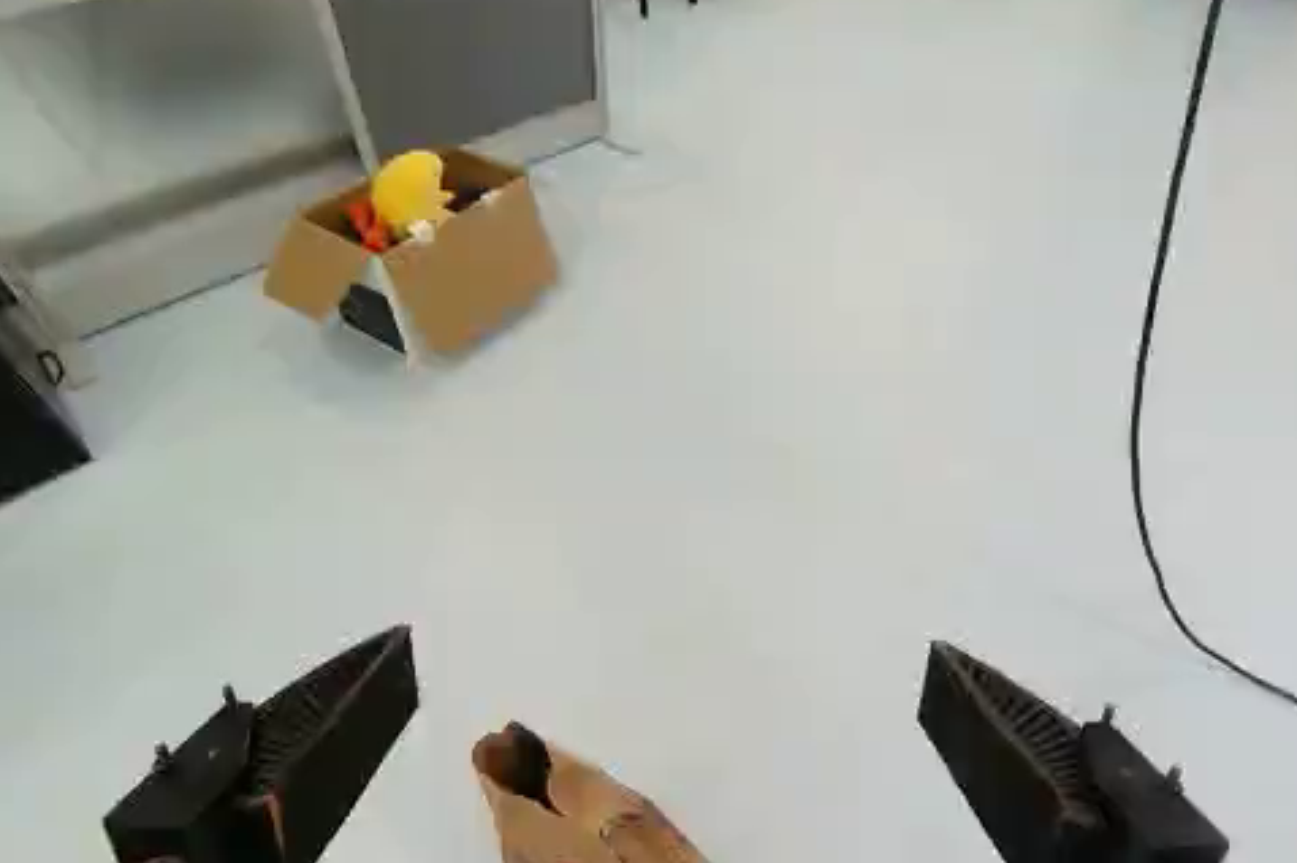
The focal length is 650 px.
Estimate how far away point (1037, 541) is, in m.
1.271
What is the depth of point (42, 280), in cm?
158.9
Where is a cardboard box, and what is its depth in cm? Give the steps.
Position in the image: (421, 297)
Edges: (299, 311), (539, 216)
Size in the image = √((539 − 299)² + (311 − 216)²) = 258 px
Real size ≈ 61.1 cm
Distance = focal length × real size / size in the image = 650 × 61.1 / 258 = 153.9 cm
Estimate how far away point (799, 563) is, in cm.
124.3
